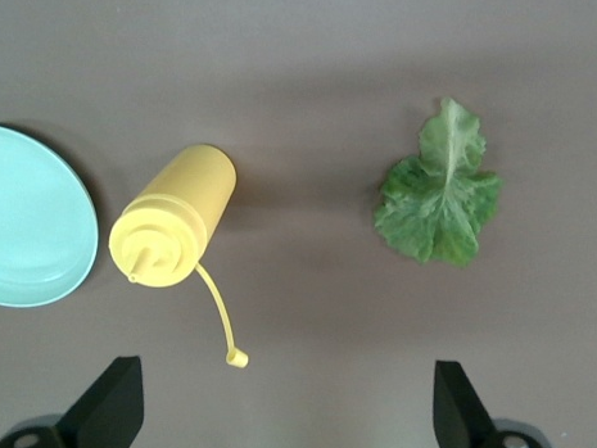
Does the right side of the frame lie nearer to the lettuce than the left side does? Yes
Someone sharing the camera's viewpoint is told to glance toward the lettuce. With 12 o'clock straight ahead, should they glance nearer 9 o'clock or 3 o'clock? 3 o'clock
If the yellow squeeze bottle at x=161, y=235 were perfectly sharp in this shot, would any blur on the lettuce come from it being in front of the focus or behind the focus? Behind the focus
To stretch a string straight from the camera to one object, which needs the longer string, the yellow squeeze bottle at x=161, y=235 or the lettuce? The lettuce
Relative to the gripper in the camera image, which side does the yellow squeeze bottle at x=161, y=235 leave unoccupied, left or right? Right
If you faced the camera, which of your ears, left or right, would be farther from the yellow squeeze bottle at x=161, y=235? Left
